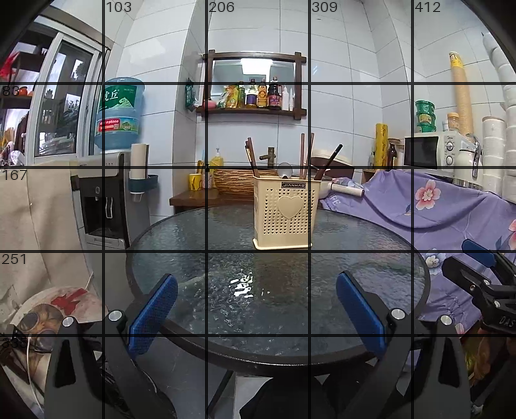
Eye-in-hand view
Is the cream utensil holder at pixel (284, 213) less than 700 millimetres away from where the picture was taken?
yes
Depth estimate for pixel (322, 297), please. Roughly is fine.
about 271 millimetres
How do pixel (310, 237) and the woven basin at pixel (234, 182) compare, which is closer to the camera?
pixel (310, 237)
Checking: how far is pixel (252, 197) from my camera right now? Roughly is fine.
about 1026 millimetres
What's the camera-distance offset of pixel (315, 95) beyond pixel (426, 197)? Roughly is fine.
about 540 millimetres
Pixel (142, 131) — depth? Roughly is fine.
about 915 millimetres
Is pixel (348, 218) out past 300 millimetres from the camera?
yes
